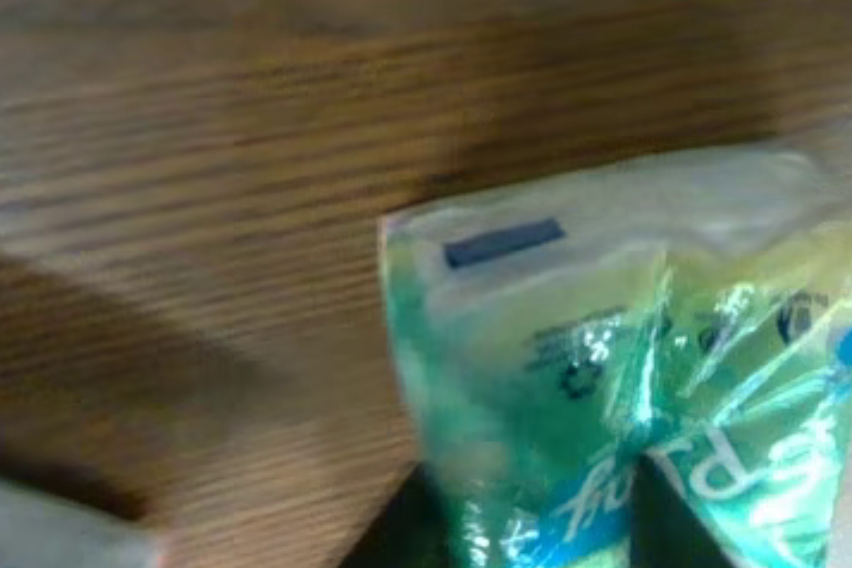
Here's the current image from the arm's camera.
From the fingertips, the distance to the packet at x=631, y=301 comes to 3.5 cm.
